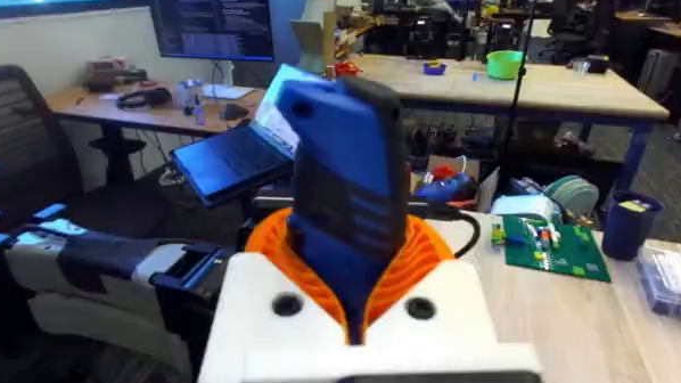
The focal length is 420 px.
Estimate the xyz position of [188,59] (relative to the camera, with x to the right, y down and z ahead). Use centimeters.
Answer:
(-110.4, -95.7, 302.2)

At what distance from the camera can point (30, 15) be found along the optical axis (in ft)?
6.57

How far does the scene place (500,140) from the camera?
2761 mm

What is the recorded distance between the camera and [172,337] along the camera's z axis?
0.38 m

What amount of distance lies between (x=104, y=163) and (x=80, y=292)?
2302 millimetres

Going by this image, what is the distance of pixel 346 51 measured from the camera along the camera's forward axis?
107.06 inches

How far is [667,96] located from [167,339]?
5.19m

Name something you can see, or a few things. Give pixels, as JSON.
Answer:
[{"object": "screwdriver", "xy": [347, 185]}]

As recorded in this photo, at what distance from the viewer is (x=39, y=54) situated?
6.700 ft

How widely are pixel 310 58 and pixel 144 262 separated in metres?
2.18

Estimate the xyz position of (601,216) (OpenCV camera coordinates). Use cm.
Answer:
(124.0, 11.6, 197.5)

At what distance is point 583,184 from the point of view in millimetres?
1012

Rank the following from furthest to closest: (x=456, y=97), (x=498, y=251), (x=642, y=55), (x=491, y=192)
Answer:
(x=642, y=55)
(x=456, y=97)
(x=491, y=192)
(x=498, y=251)

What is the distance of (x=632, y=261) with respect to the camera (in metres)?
0.70

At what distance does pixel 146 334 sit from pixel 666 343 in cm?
63.9

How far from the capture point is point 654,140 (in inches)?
137.64

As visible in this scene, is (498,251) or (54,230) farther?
(498,251)

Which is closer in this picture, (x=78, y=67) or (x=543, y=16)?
(x=78, y=67)
